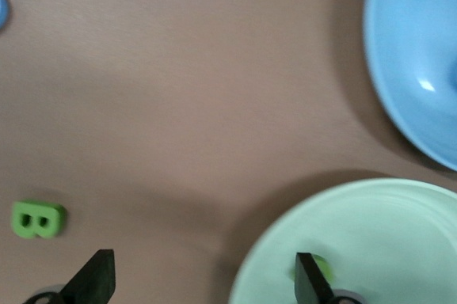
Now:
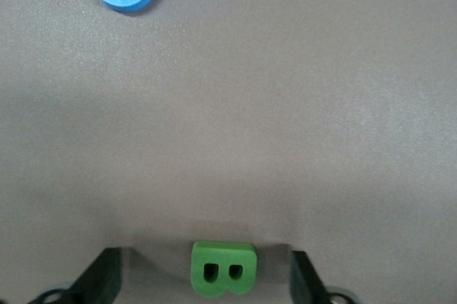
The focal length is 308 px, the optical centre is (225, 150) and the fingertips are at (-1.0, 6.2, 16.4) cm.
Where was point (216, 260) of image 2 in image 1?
[30, 213]
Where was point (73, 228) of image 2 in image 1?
out of view
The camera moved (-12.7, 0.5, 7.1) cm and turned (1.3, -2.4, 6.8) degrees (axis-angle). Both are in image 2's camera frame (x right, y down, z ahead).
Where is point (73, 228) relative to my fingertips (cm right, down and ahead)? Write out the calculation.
Match in image 1: out of view, so can't triangulate
Depth by eye ≈ 14.7 cm
Right of the camera = (x − centre x) × depth / focal length = (73 − 225) × 14.7 / 308 = -7.3 cm
Down from the camera = (y − centre y) × depth / focal length = (228 − 150) × 14.7 / 308 = 3.7 cm
Offset = (right, down, depth) − fingertips = (-7.3, 3.7, 14.7) − (-1.0, 6.2, 16.4) = (-6.3, -2.5, -1.7) cm
Between the fingers? no
